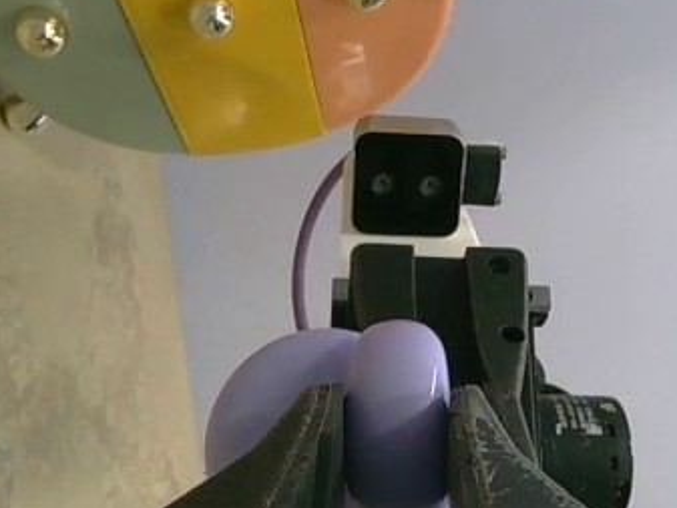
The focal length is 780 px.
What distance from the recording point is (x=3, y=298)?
43.3cm

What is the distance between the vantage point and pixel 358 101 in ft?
1.454

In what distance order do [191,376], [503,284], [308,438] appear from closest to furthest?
1. [308,438]
2. [503,284]
3. [191,376]

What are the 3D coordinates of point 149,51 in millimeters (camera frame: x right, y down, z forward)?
(-91, -99, 399)

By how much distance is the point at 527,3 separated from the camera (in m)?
0.779

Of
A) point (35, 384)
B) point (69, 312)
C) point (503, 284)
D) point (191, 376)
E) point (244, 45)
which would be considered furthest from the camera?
point (191, 376)

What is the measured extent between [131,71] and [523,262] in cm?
23.9

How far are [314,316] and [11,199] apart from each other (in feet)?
1.185

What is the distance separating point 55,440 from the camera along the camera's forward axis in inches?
18.36

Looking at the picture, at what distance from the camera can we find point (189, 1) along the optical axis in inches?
14.76

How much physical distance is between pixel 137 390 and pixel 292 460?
53.7 cm

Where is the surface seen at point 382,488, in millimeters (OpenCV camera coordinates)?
(8, 41, 137)

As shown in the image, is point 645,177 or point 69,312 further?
point 645,177

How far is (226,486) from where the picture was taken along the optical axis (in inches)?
3.73

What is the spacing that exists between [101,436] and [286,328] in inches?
10.44

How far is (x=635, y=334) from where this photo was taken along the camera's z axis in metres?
0.775

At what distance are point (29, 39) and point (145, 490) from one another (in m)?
0.353

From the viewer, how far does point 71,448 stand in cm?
48.5

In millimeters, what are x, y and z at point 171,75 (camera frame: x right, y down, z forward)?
(-84, -91, 414)

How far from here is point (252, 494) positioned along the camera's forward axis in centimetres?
9.2

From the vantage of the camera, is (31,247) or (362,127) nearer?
(362,127)

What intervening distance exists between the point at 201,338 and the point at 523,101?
39.5 cm
